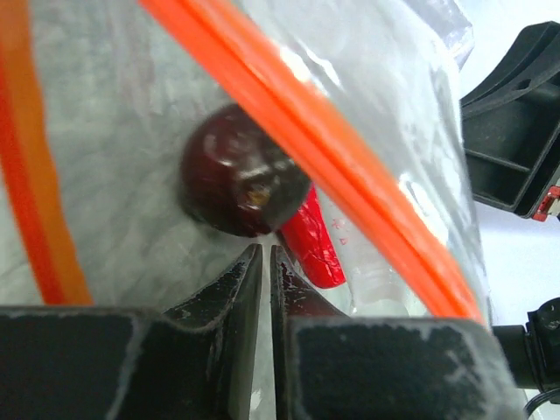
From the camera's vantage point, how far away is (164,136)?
140 millimetres

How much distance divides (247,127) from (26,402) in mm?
102

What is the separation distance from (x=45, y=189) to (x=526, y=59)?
232 millimetres

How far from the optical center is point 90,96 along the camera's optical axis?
4.67 inches

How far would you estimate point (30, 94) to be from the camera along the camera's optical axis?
0.103 m

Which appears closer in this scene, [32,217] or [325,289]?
[32,217]

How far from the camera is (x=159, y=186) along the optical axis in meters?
0.132

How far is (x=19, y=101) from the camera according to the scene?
10.0 centimetres

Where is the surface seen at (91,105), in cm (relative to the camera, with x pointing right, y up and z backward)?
(-6.5, 3.7, -11.8)

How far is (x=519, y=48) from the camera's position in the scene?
19.1 centimetres

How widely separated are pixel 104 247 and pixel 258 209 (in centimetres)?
5.2

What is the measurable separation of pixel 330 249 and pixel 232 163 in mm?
80

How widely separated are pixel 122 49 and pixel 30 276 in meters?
0.093

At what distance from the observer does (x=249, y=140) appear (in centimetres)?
11.8

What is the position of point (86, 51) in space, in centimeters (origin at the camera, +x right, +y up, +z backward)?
(-6.9, 5.8, -12.1)

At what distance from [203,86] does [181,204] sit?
65 millimetres

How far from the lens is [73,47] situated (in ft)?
0.387

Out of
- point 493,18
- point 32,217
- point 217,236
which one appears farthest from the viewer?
point 493,18

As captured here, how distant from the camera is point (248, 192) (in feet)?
0.390

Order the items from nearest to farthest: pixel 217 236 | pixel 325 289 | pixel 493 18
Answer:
pixel 217 236 → pixel 325 289 → pixel 493 18

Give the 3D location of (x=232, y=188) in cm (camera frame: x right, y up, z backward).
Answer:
(-1.6, 0.8, -11.7)

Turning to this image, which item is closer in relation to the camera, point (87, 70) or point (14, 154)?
point (14, 154)
